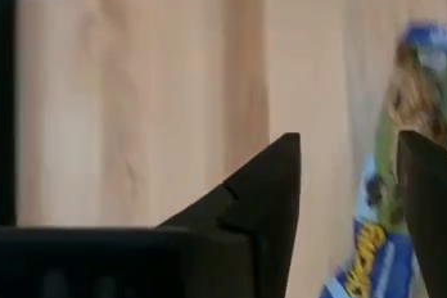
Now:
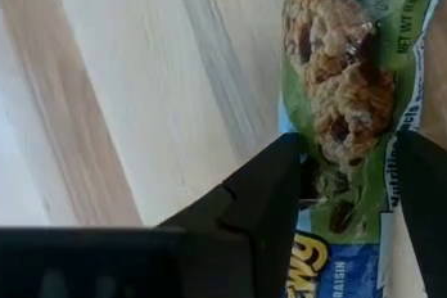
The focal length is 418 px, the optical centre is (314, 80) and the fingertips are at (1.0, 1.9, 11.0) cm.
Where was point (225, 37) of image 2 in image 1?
[365, 85]
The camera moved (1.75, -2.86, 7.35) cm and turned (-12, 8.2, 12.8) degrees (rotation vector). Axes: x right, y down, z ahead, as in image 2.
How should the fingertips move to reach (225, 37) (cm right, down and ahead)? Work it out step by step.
In image 1: (365, 85)
Lens distortion: small
Corrected for the turn = (365, 85) rotated by (12, -8.2, -12.8) degrees = (296, -8)
Parallax in x = 296 - 225 = 71 px
Pixels from centre = 296 - 314 = -18 px
Depth = (focal length * move right - pixels from centre * move ahead) / parallax = (418 * 1.75 - (-18) * 7.35) / 71 = (731.5 - (-132.3)) / 71 = 863.8 / 71 = 12.2 cm
Right of the camera = (x - centre x) * depth / focal length = (225 - 314) * 12.2 / 418 = -2.6 cm
Down from the camera = (y - centre y) * depth / focal length = (37 - 80) * 12.2 / 418 = -1.3 cm
Offset = (right, down, depth) - fingertips = (-2.6, -1.3, 12.2) - (1.0, 1.9, 11.0) = (-3.6, -3.2, 1.2) cm
If I closed now, would that point be between the fingertips? no
